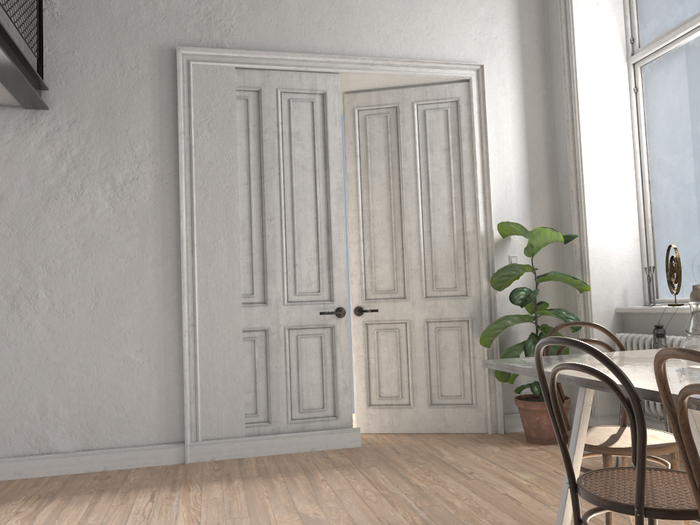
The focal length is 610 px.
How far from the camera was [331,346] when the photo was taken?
4507mm

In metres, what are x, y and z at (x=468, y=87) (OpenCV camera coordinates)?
(0.96, -1.46, 4.89)

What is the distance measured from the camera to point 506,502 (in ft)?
10.1

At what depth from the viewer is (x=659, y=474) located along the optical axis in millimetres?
1981

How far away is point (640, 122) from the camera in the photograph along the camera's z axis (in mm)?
4709

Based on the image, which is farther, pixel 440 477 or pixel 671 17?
pixel 671 17

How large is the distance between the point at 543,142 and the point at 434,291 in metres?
1.53

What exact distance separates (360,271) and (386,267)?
0.70 feet

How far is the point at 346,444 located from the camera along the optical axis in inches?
174

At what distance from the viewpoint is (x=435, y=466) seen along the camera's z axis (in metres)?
3.83

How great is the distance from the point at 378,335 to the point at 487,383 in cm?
93

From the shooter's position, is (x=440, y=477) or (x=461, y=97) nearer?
(x=440, y=477)

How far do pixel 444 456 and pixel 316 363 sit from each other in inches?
44.4

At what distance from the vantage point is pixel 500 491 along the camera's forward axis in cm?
327

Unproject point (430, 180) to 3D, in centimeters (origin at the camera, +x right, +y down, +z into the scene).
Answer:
(65, -71, 491)

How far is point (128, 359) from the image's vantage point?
13.6 ft

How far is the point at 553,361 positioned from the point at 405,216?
2642 millimetres

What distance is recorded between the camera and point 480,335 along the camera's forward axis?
15.6ft

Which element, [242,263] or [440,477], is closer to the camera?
[440,477]

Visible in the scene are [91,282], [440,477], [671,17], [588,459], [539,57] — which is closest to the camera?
[440,477]

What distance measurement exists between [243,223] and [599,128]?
2.83 metres

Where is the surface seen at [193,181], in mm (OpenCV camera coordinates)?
(-1116, -613, 4312)

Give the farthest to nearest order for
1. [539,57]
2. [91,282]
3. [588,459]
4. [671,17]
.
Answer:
[539,57], [671,17], [91,282], [588,459]
